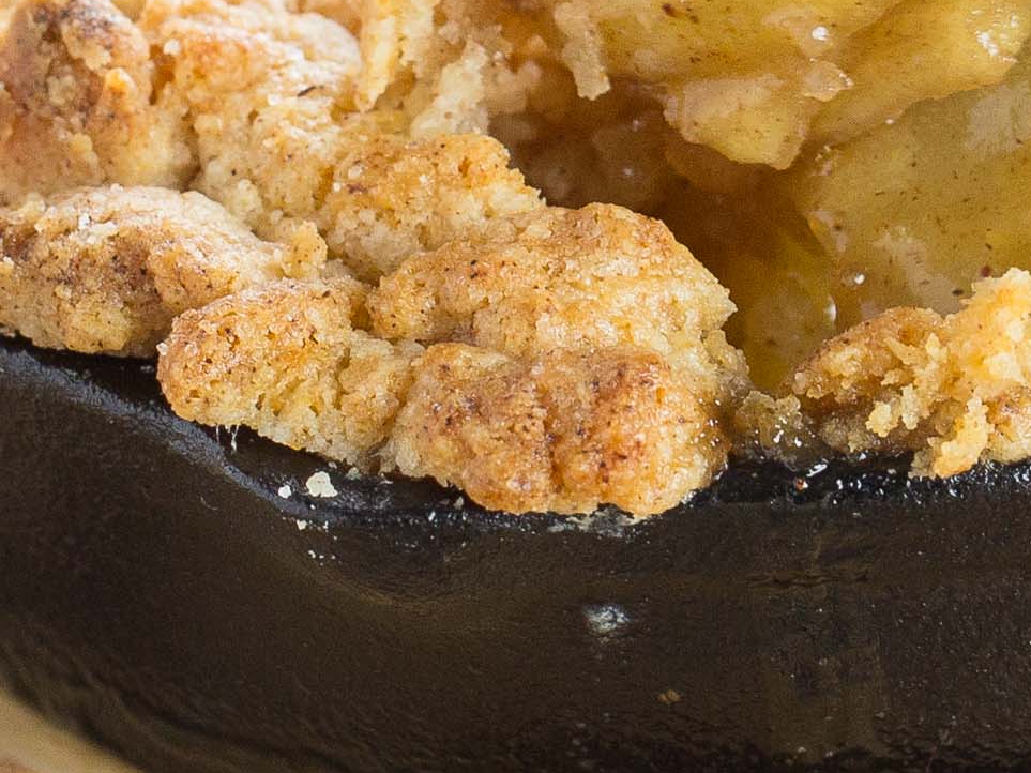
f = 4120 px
**What's the z-distance of the buttery crust piece at <491, 364> from the camera?
1: 35.7 centimeters
2: 64.5 centimeters
3: 116.7 centimeters
4: 211.2 centimeters**
1

**What distance is the crumb crumb piece at <937, 382> from the camera at?
1: 24.7 centimeters
2: 35.3 centimeters
3: 50.5 centimeters
4: 72.2 centimeters**
2

**Is the spot at pixel <716, 39> at less than 15 centimeters from the camera?
1: Yes
2: No**
2

**What is the Euclidean distance between the buttery crust piece at <491, 364> and the crumb crumb piece at <937, 382>?
1: 2.6 centimeters
2: 1.2 centimeters
3: 1.8 centimeters
4: 3.9 centimeters**
4

